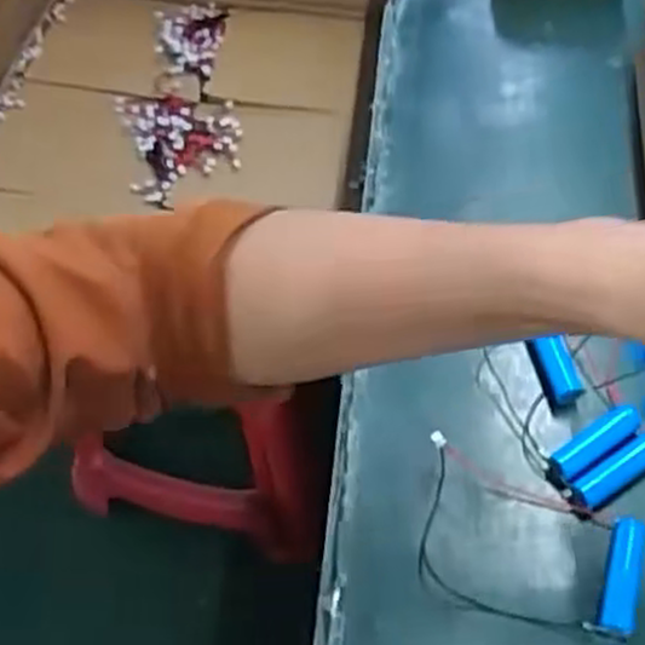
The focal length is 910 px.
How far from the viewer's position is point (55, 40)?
84.6cm

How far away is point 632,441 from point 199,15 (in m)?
0.619

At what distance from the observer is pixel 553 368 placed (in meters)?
0.447

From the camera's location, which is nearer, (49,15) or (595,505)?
(595,505)

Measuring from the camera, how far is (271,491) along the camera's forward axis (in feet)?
3.414

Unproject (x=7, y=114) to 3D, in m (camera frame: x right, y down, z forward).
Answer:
(-0.269, -0.179, 0.794)

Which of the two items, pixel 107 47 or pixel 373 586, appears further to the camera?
pixel 107 47

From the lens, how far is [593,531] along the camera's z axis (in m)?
0.422

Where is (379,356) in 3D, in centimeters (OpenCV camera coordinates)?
(2.1, 1.2, 33.6)

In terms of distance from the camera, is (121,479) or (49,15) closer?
(49,15)

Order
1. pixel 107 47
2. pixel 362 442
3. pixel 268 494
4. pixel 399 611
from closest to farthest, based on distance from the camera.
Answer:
pixel 399 611 < pixel 362 442 < pixel 107 47 < pixel 268 494

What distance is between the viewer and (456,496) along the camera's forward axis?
437 millimetres

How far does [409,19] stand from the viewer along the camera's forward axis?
0.631 m

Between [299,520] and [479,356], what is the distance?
2.054 feet

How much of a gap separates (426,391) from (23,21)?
0.627 metres

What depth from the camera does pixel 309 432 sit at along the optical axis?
0.997m

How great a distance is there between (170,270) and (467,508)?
0.188 meters

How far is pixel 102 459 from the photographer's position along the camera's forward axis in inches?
43.24

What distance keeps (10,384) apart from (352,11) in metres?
0.655

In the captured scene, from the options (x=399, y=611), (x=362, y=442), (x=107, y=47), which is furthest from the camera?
(x=107, y=47)

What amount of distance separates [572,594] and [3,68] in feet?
2.264

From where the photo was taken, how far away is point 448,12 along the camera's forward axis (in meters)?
0.655

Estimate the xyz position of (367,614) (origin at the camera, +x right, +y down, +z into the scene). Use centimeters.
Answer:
(2.0, 12.8, 40.8)
